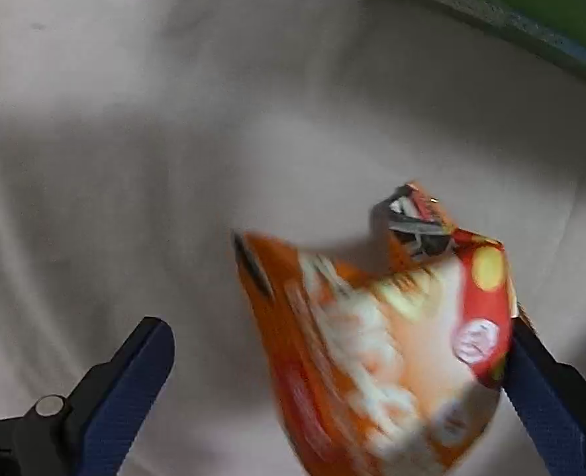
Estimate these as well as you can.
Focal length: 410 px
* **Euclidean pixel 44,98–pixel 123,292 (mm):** 70
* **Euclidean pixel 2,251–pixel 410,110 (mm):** 152
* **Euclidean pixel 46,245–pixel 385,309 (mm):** 115
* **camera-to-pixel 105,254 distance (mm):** 125
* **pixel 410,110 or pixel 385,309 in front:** pixel 385,309
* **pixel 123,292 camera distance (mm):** 129
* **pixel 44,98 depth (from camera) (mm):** 110
